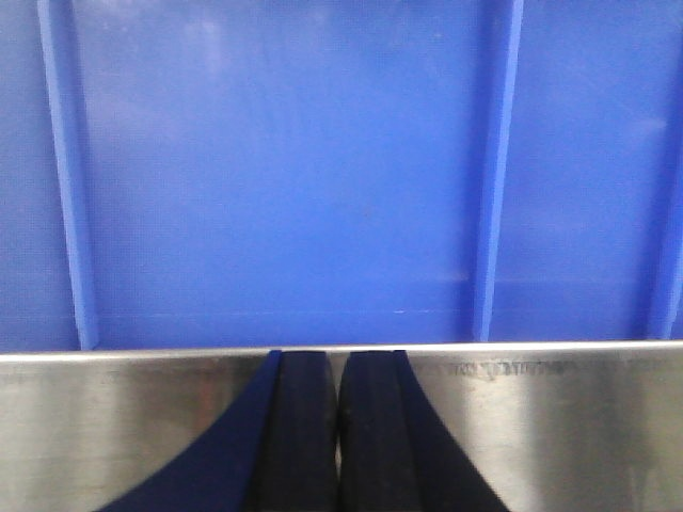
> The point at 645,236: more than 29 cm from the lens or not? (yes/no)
No.
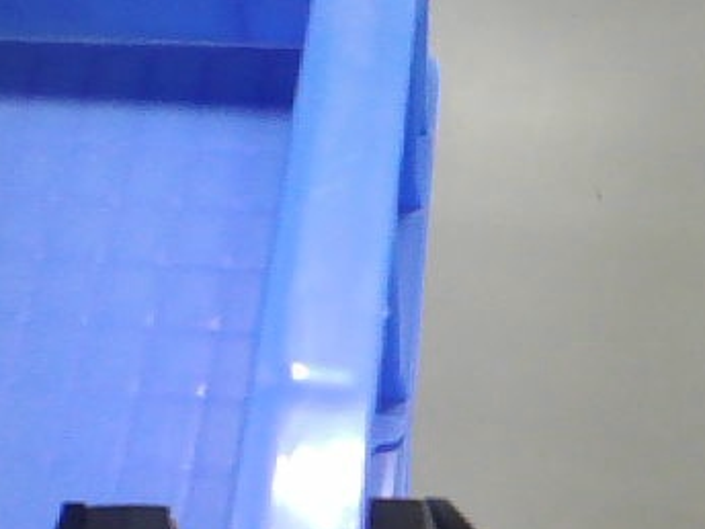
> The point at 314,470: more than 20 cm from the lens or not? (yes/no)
No.
